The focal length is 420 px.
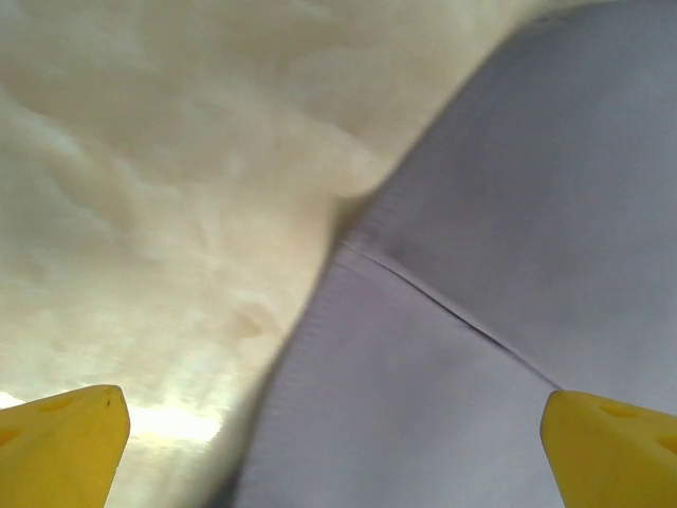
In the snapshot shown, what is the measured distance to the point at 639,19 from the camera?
0.184 metres

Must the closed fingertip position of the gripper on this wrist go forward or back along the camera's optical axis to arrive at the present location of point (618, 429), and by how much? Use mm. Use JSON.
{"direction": "back", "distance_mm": 22}

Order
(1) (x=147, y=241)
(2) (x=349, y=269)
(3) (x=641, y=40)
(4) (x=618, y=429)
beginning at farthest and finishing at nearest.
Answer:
(3) (x=641, y=40), (2) (x=349, y=269), (1) (x=147, y=241), (4) (x=618, y=429)

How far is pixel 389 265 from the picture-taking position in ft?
0.537

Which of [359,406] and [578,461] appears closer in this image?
[578,461]

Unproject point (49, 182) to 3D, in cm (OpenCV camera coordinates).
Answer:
(-8.1, -2.1, 11.8)

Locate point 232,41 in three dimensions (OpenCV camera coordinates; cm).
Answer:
(-3.1, -6.6, 12.7)

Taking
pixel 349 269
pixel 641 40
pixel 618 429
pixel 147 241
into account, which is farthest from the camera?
pixel 641 40

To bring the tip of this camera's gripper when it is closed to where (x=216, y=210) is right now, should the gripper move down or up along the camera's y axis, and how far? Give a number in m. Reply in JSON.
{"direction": "up", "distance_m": 0.050}

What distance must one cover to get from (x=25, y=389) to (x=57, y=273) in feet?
0.125

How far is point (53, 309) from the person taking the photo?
0.125 meters

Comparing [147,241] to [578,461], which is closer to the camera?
[578,461]

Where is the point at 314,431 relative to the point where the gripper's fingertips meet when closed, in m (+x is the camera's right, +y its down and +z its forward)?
(-0.008, 0.035, 0.073)

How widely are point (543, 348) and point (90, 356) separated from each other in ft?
0.644

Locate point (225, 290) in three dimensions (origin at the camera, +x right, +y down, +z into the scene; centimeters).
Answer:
(-3.6, 1.1, 14.3)

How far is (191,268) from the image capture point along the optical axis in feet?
0.450

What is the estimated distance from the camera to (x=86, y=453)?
8.0cm

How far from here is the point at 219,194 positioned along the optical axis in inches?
5.33

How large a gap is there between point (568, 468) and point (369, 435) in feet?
0.337

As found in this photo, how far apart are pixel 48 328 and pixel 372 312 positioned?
0.110 meters

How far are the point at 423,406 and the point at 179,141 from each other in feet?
0.480

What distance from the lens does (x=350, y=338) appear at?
164 mm

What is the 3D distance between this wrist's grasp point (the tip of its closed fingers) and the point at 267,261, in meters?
0.066

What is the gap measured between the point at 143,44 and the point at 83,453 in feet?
0.351

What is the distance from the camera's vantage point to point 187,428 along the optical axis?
14.8 centimetres

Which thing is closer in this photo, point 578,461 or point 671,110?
point 578,461

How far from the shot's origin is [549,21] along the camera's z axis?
0.548ft
